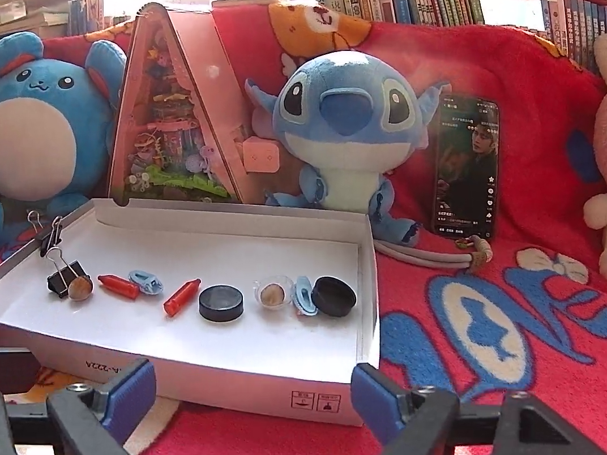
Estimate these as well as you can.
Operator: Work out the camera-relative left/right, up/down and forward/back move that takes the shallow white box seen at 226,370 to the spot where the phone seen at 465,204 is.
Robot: Right by 24.8 centimeters, up by 12.3 centimeters, forward by 20.8 centimeters.
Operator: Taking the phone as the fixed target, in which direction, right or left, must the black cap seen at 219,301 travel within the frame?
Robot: Right.
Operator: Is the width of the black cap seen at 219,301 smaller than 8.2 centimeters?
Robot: Yep.
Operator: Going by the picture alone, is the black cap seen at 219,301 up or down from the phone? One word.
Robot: Down.
